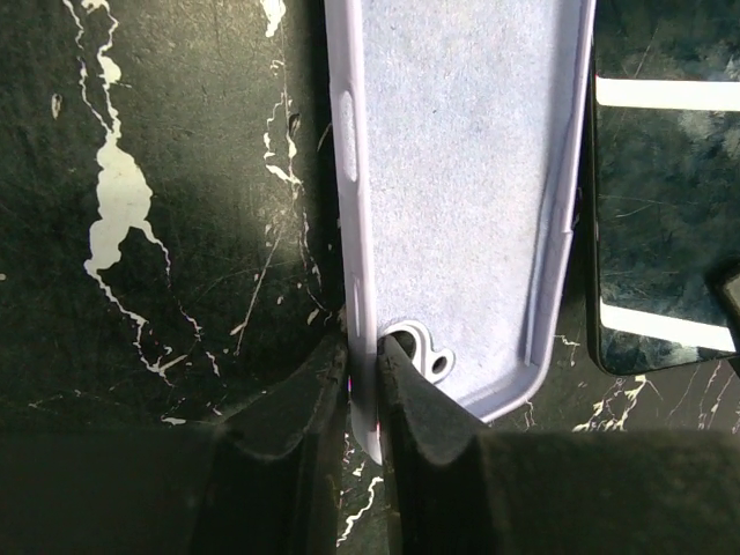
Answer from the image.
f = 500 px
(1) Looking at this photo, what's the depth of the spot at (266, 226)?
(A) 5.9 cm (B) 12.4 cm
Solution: (B) 12.4 cm
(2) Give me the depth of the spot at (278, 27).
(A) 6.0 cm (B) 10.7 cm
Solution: (B) 10.7 cm
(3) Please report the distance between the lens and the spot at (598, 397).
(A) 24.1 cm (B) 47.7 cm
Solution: (A) 24.1 cm
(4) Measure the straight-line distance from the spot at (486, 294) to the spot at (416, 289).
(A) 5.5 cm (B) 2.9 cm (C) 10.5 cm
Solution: (B) 2.9 cm
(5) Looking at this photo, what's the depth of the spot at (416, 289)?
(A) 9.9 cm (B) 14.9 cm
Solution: (B) 14.9 cm
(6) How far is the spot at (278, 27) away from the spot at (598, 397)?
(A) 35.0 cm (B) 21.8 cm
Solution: (B) 21.8 cm
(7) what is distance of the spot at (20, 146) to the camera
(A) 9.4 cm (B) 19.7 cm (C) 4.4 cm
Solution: (A) 9.4 cm
